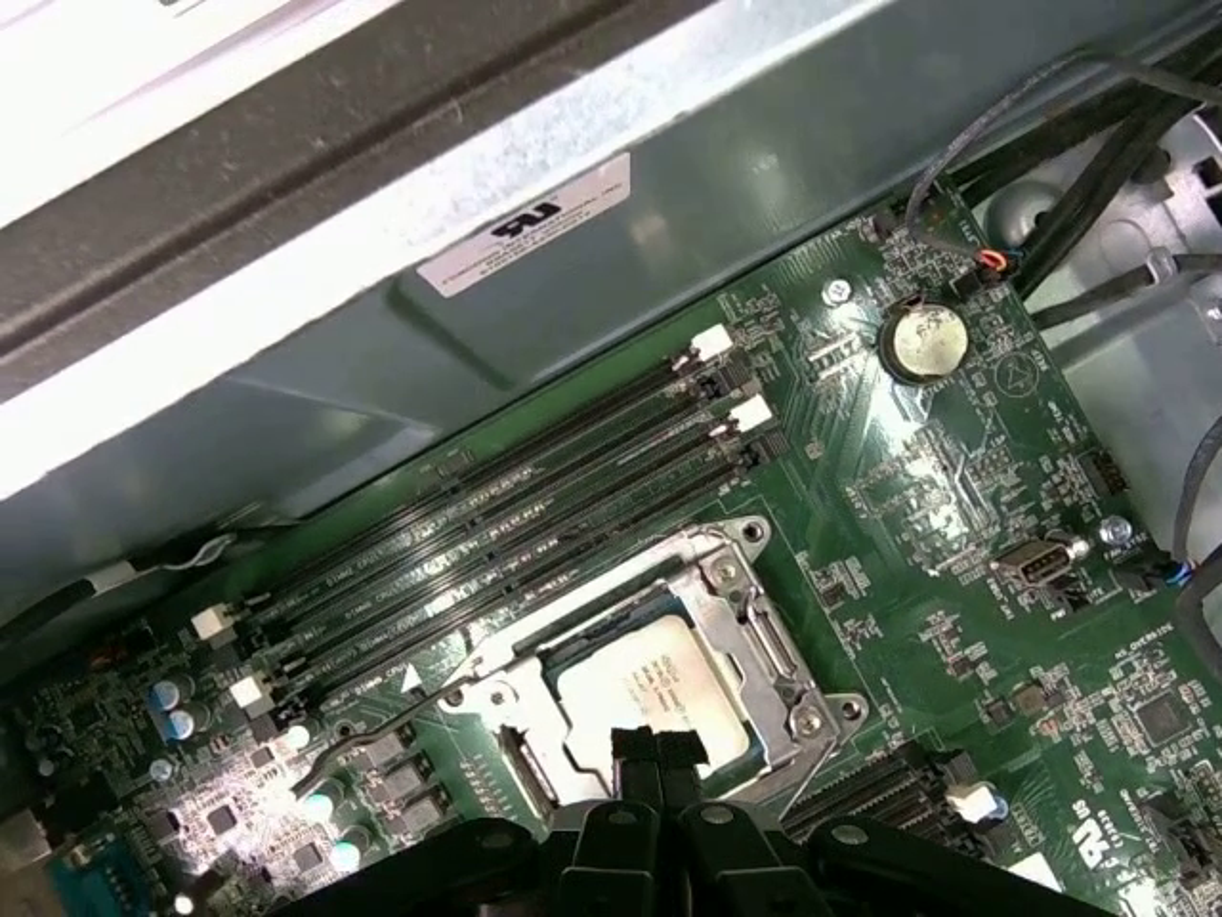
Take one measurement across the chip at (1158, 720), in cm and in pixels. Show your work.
Actual span: about 1.3 cm
Endpoints: (1143, 729), (1183, 707)
Apparent span = sqrt((1183 - 1143)^2 + (729 - 707)^2) = 46 px
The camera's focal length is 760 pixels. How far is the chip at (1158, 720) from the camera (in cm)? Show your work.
Distance from the camera = focal length * actual span / apparent span = 760 * 1.3 / 46 = 21.5 cm
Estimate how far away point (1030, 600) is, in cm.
20.7
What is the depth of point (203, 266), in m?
0.060
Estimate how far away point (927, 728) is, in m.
0.207
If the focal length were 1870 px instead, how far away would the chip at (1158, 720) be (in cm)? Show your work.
Distance from the camera = focal length * actual span / apparent span = 1870 * 1.3 / 46 = 52.8 cm
